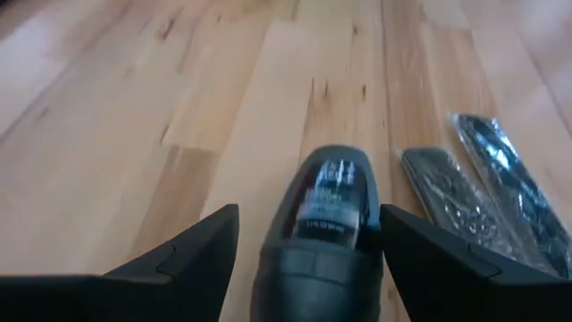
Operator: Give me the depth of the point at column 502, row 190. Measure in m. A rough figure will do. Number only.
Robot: 0.15
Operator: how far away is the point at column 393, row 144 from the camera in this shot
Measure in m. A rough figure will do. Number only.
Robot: 0.18
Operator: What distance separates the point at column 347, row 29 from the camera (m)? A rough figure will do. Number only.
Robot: 0.25
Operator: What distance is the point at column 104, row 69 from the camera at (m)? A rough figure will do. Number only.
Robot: 0.21
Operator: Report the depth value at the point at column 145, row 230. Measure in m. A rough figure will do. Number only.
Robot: 0.14
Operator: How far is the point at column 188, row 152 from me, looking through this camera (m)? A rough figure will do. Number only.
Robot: 0.17
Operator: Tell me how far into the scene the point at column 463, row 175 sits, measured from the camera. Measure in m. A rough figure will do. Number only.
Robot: 0.16
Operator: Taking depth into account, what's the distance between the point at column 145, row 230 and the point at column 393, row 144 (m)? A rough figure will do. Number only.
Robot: 0.15
